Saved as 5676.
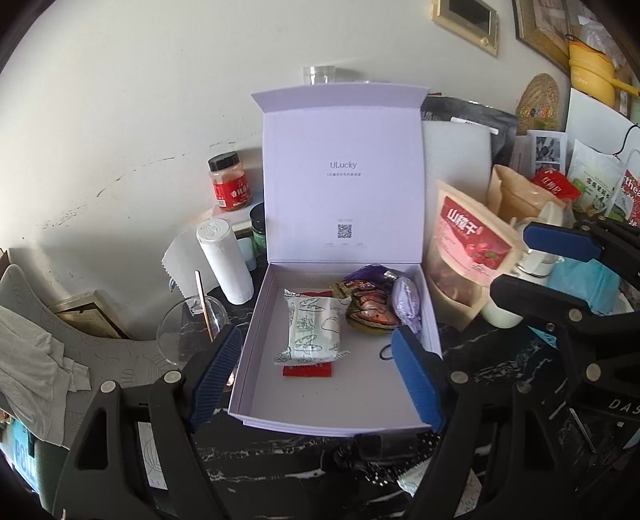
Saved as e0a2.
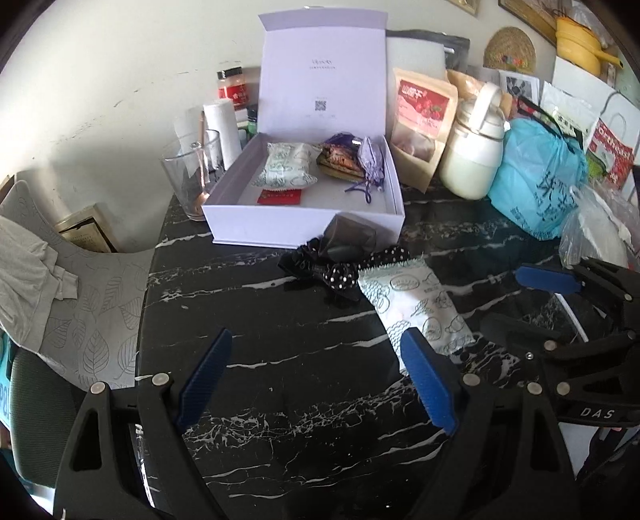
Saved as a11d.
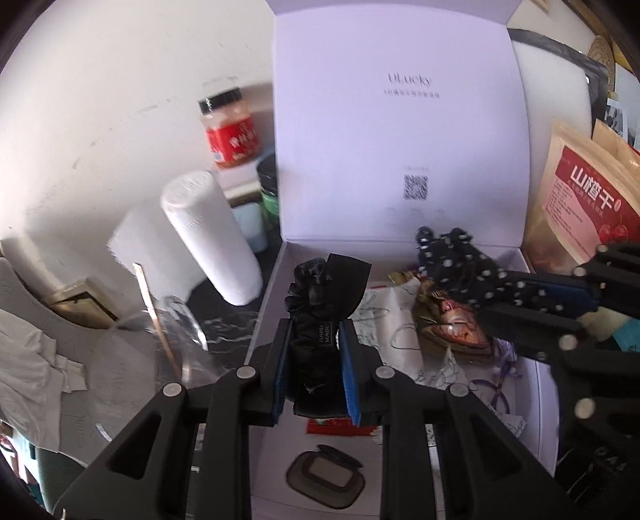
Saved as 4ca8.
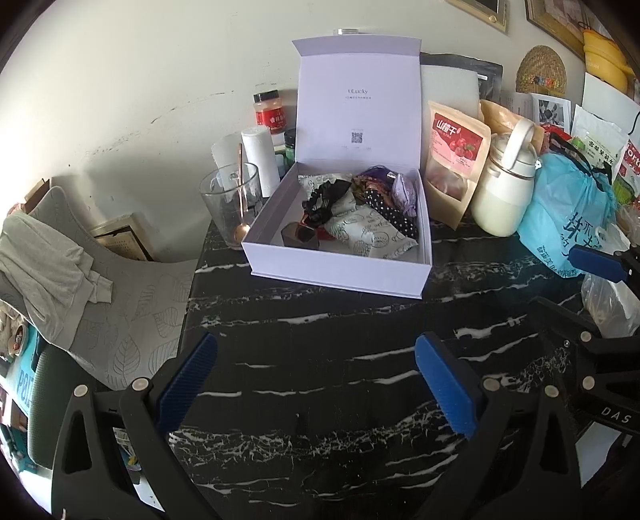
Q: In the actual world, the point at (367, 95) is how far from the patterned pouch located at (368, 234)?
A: Approx. 26.4 cm.
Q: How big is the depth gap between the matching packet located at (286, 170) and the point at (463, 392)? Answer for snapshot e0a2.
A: Approx. 24.4 cm.
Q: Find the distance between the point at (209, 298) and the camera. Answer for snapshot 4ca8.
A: Approx. 30.8 cm.
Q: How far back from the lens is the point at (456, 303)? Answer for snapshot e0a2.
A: Approx. 23.1 cm.
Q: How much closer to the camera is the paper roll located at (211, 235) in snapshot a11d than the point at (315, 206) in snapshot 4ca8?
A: 17.3 cm.
